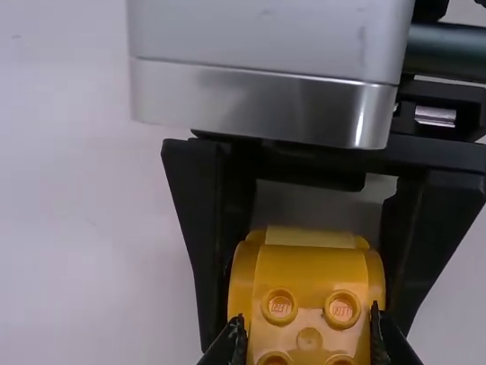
Seen from the hand camera, aiming at the paler strip near x=312, y=236 calls for a shift up.
Along the gripper's pointing direction, the paler strip near x=312, y=236 lies ahead of the fingertips by three centimetres.
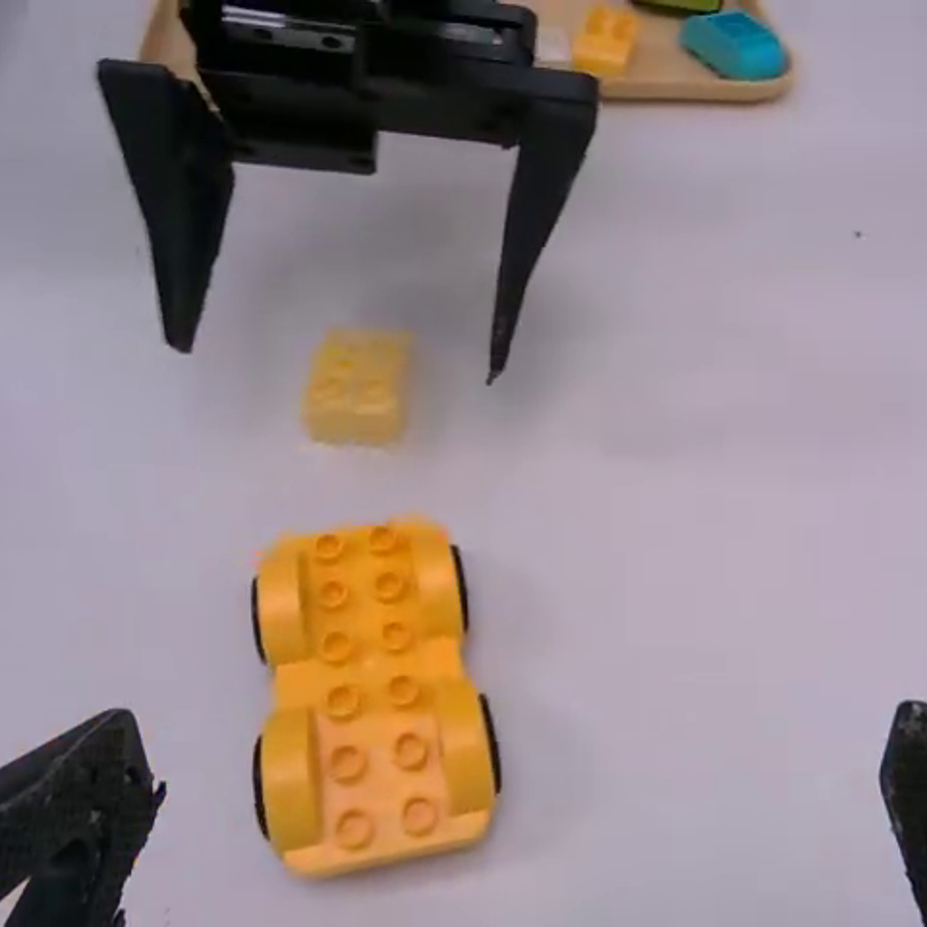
Seen from the hand camera, aiming at the orange-yellow brick near x=605, y=37 calls for a shift up.
Along the gripper's pointing direction, the orange-yellow brick near x=605, y=37 lies ahead of the fingertips by forty-three centimetres.
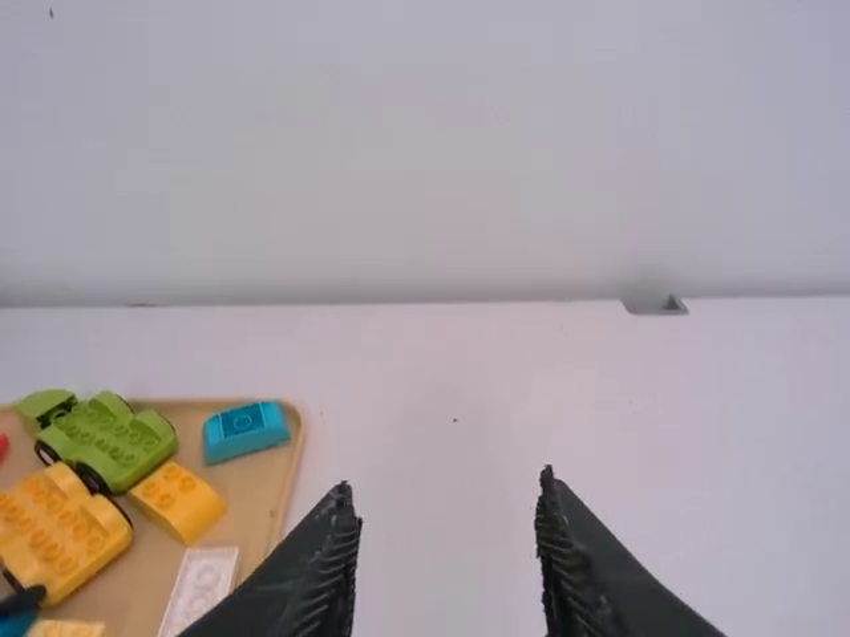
Seen from the hand camera, aiming at the larger yellow block near x=59, y=534 calls for a shift down.
Along the gripper's pointing direction, the larger yellow block near x=59, y=534 lies ahead of the fingertips by fifteen centimetres.
